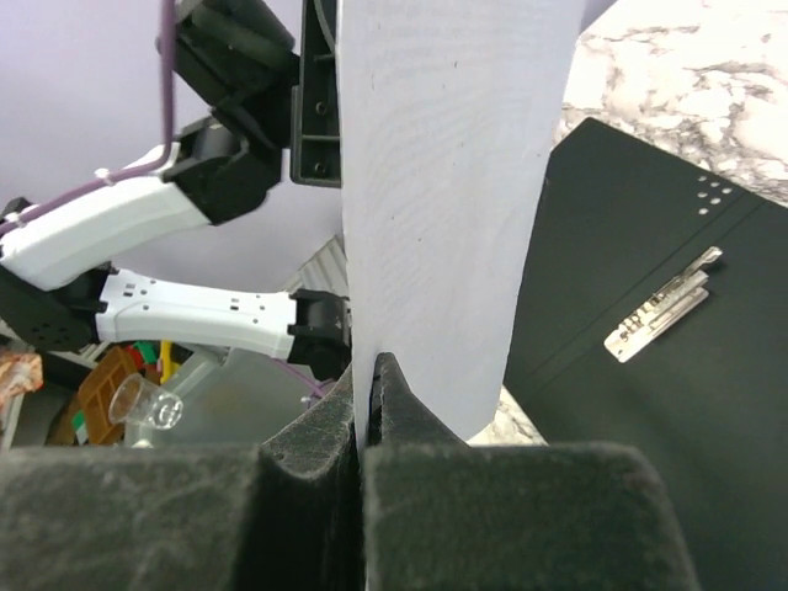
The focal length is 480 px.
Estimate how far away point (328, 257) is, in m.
0.837
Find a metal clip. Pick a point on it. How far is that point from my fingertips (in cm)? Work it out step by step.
Where the fingertips would meet: pixel (378, 362), depth ≈ 14.9 cm
Metal clip: pixel (677, 298), depth ≈ 45.2 cm
Forward = object depth - fingertip depth = 45.2 - 14.9 = 30.3 cm
Right of the fingertips ≈ 27.0 cm
Down from the fingertips ≈ -2.0 cm
Straight-line distance = √(forward² + right² + down²) = √(30.3² + 27.0² + (-2.0)²) = 40.6 cm
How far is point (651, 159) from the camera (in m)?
0.544
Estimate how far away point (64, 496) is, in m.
0.031
